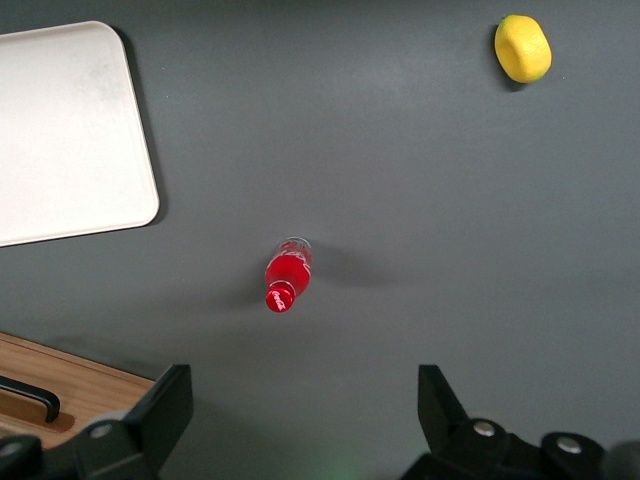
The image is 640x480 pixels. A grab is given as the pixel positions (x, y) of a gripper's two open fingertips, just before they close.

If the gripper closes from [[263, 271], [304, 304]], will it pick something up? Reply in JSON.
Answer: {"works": true}

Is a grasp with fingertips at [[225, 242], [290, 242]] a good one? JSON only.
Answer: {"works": false, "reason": "misses"}

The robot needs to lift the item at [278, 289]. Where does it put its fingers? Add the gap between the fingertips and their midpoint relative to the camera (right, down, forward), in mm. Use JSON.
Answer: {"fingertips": [[251, 287], [314, 285]], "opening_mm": 68, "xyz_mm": [-45, 49, 414]}

